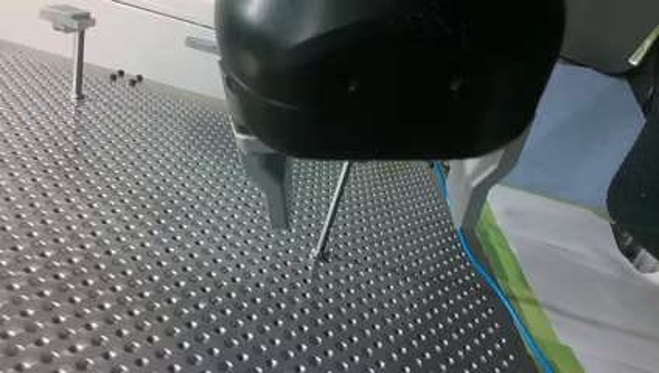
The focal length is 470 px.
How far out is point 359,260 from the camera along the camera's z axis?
46.9cm

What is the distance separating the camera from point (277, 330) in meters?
0.350

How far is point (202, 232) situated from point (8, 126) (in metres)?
0.260

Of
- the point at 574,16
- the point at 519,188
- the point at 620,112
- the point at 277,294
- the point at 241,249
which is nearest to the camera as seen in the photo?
the point at 277,294

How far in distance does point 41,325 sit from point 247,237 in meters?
0.187

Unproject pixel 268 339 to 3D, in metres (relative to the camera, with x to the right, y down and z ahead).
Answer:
(-0.048, 0.100, 0.340)

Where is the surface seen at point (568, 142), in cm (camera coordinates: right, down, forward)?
(51.9, -13.2, 105.7)

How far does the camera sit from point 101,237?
38.9cm

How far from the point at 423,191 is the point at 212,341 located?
0.432 meters

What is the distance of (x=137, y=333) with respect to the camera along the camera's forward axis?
0.312 m

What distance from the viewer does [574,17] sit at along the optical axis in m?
1.273

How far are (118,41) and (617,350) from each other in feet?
4.005

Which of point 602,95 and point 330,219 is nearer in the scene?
point 330,219

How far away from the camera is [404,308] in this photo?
42.1 centimetres

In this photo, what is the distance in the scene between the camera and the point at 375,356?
0.355 meters

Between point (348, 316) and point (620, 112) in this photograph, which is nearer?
point (348, 316)

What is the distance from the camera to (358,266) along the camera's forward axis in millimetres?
459
